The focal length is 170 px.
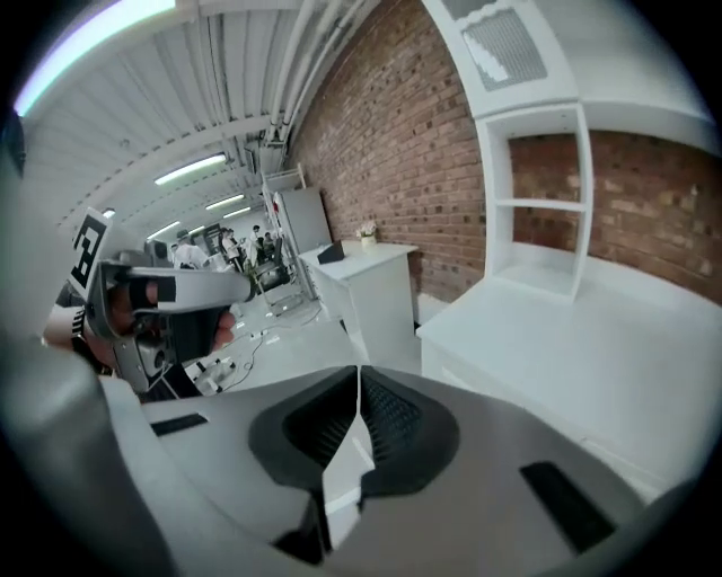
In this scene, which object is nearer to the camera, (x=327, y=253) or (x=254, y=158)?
(x=327, y=253)

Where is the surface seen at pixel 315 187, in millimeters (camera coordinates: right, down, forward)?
(-617, -1269, 2016)

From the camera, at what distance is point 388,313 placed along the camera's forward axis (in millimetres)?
1128

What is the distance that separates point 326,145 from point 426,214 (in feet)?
4.888

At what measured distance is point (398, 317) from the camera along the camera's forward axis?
46.86 inches

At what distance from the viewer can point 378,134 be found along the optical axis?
0.966 meters

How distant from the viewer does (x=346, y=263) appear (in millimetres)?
1103

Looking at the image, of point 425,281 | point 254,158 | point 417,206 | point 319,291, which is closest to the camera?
point 417,206

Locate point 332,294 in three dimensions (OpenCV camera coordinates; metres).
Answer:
(-0.324, 0.114, 1.807)

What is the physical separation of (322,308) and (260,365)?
994 mm

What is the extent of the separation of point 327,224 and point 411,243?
158.8cm

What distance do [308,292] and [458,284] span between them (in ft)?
6.448

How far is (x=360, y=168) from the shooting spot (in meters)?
1.296

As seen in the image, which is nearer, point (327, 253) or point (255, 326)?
point (327, 253)

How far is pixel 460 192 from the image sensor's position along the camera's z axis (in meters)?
0.725

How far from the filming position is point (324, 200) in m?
2.171

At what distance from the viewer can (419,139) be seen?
75.9 centimetres

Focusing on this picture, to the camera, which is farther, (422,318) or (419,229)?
(422,318)

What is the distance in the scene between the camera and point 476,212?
70.2 cm

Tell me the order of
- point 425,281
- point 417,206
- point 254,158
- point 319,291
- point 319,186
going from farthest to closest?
point 254,158
point 319,186
point 319,291
point 425,281
point 417,206

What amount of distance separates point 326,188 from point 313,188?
0.612 feet

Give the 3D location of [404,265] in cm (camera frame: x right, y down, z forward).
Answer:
(27.7, -12.4, 109.7)

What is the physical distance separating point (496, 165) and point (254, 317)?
2.846 metres
